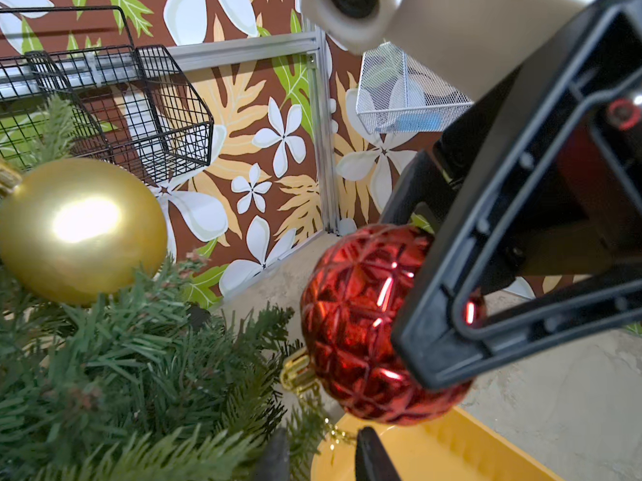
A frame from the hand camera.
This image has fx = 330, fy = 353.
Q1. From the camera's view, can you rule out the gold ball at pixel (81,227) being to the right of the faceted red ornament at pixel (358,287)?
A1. Yes

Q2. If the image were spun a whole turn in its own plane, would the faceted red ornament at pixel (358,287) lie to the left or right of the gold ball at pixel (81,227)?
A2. Right

